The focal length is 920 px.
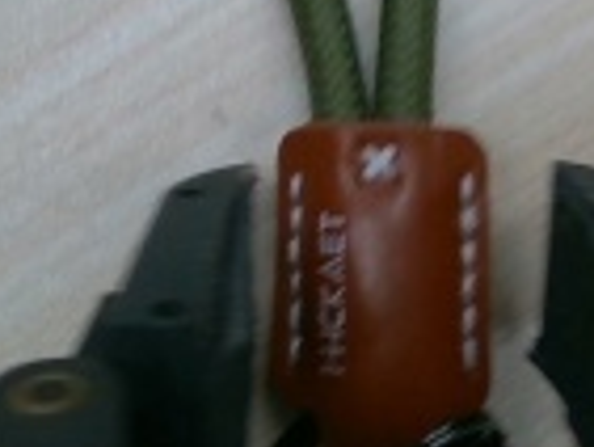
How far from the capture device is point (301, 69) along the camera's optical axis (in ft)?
0.386

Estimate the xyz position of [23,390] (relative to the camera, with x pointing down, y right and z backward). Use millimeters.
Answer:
(12, -20, -69)

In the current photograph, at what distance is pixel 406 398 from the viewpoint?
0.103 m

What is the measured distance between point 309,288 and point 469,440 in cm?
2.5

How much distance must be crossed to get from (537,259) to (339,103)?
0.033 meters

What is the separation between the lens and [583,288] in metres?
0.084

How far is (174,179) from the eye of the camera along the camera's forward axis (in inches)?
4.61

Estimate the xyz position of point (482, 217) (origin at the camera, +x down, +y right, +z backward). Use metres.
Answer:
(-0.001, 0.022, -0.106)

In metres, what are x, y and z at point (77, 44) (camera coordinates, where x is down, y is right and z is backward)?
(-0.023, -0.028, -0.117)

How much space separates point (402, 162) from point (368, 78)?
0.019 meters

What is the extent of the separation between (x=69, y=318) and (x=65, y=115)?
26mm

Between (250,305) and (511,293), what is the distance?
34 millimetres

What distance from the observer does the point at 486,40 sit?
118mm

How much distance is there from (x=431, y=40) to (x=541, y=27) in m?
0.016

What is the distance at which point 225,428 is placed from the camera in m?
0.078

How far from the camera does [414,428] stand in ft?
0.340

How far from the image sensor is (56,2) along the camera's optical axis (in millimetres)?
117

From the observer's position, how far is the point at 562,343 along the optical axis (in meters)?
0.097
